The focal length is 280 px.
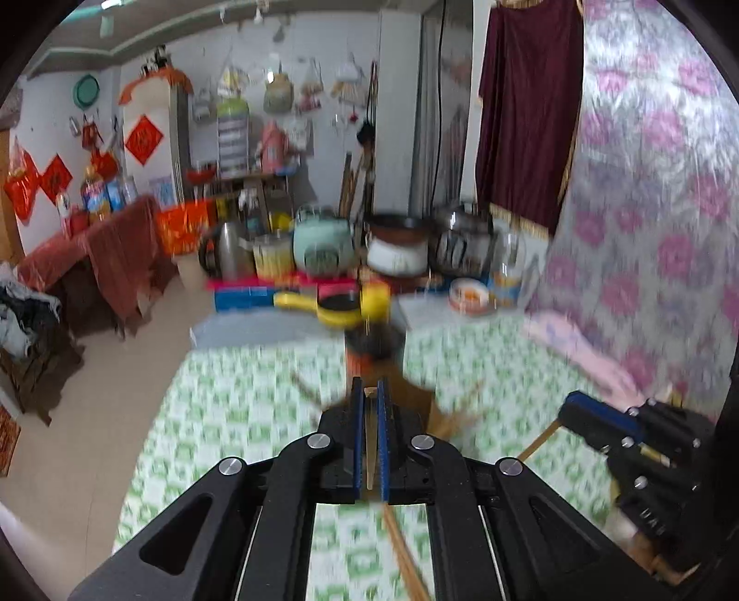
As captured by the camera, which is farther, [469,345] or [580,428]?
[469,345]

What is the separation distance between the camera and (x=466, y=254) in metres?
0.96

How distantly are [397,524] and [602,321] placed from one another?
0.67 meters

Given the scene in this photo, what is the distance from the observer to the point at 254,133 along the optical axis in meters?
1.80

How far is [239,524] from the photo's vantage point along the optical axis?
54mm

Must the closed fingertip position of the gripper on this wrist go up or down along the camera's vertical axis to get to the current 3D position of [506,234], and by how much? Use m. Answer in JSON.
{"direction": "up", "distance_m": 0.275}

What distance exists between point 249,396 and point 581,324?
846mm

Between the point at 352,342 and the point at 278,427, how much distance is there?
0.808ft

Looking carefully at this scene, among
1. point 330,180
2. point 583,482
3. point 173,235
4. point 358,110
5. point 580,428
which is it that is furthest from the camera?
point 330,180

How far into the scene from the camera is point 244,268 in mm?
972

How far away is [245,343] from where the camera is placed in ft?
2.19

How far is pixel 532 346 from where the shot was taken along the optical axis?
2.150ft

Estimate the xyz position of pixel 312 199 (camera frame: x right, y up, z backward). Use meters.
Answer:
(-0.508, 1.008, -2.292)

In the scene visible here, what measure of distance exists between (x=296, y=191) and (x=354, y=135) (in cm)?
68.2

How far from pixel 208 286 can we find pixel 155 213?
4.031 ft

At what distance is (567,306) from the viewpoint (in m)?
0.68

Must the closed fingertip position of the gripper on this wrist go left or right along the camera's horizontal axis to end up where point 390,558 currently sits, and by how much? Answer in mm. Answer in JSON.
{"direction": "right", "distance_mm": 26}

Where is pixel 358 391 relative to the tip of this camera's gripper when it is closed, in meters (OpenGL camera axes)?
(-0.005, 0.004, 0.020)

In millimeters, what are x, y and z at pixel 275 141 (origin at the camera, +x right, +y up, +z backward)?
(-665, 1217, -1643)

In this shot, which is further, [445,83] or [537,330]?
[445,83]

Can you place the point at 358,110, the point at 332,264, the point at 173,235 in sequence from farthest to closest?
1. the point at 358,110
2. the point at 173,235
3. the point at 332,264

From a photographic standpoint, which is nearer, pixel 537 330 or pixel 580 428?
pixel 580 428

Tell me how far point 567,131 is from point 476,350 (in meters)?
0.65

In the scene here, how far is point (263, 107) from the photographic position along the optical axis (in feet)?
5.55

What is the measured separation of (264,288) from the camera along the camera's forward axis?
94.1cm

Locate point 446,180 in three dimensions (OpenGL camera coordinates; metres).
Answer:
(0.517, 0.915, -1.734)

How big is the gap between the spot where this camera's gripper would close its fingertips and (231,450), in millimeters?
400
